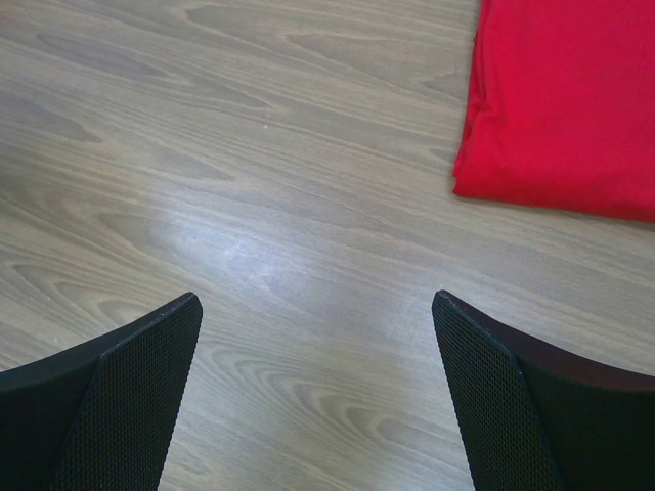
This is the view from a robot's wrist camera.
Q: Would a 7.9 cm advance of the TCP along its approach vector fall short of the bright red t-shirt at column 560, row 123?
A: yes
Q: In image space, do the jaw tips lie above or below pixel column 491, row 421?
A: In the photo, the jaw tips are above pixel column 491, row 421.
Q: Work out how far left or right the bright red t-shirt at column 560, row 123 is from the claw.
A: Probably 6.8 in to the right.
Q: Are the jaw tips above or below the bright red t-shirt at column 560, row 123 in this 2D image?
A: The jaw tips appear below the bright red t-shirt at column 560, row 123 in the 2D image.
